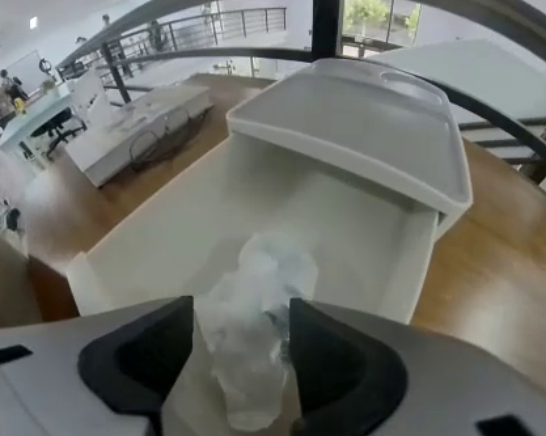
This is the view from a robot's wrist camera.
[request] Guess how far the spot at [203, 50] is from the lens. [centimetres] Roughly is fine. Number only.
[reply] 52
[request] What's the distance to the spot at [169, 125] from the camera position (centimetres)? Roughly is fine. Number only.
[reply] 28
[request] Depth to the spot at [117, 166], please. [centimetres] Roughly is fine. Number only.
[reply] 24
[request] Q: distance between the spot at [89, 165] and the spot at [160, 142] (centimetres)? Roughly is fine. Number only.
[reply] 13
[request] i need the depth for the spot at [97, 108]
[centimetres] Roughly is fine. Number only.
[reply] 55
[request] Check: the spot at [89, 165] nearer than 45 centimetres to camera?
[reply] Yes
